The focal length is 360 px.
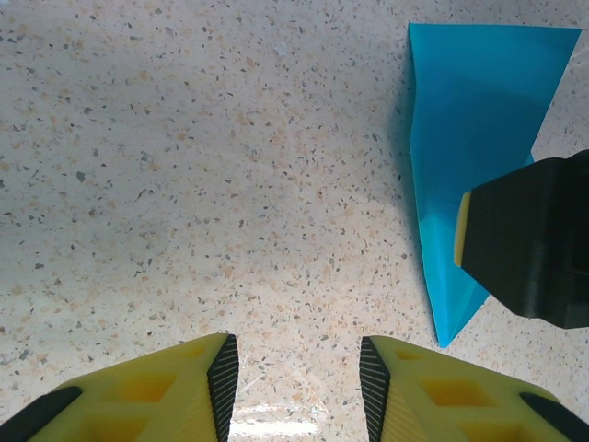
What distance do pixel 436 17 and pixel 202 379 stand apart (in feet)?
0.881

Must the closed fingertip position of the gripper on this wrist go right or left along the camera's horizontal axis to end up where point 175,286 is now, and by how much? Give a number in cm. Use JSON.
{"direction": "left", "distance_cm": 5.7}

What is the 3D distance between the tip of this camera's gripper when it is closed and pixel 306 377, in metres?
0.110

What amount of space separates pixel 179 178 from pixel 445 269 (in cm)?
16.8

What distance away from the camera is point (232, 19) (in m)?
0.184

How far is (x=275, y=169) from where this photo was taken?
19.0 cm

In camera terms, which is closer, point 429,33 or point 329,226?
point 329,226

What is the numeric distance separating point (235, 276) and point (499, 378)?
0.427 ft

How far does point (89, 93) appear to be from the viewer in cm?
15.6

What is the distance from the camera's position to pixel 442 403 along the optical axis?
7.0 centimetres

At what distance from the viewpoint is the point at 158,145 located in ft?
0.546

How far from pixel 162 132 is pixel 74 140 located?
0.037 meters

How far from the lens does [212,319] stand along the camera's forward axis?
17.3 centimetres

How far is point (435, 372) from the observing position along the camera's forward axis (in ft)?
0.230

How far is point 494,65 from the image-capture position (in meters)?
0.226

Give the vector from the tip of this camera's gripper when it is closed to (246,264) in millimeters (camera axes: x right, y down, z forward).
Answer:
(-26, -12, 88)

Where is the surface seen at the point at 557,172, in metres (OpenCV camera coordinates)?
(0.094, -0.017, 0.127)

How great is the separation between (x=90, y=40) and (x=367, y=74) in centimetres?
14.8

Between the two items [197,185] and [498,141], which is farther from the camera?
[498,141]

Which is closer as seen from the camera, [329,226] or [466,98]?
[329,226]

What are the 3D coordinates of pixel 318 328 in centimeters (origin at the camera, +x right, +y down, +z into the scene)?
(1.3, 5.9, 19.6)

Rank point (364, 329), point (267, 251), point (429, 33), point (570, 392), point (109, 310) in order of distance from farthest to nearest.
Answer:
1. point (570, 392)
2. point (429, 33)
3. point (364, 329)
4. point (267, 251)
5. point (109, 310)

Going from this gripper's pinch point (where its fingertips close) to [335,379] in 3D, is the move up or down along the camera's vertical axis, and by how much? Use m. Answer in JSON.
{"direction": "down", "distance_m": 0.054}

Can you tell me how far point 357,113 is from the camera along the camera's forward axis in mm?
212

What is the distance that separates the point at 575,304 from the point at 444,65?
0.166 meters

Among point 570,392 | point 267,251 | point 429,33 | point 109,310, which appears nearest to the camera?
point 109,310

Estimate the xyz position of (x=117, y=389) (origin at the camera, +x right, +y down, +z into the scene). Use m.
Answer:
(-0.032, 0.031, 0.064)
